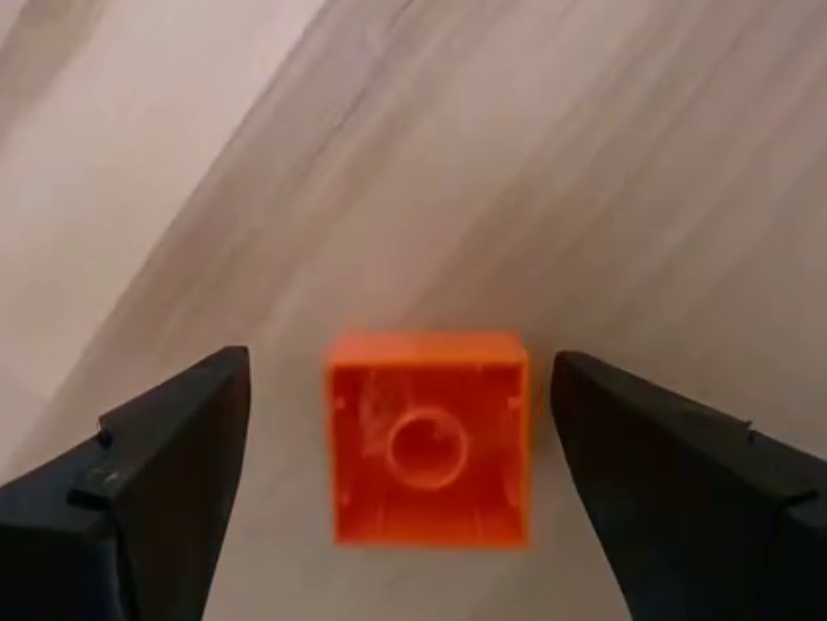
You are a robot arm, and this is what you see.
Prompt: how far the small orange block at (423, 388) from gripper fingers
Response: 0.3 inches

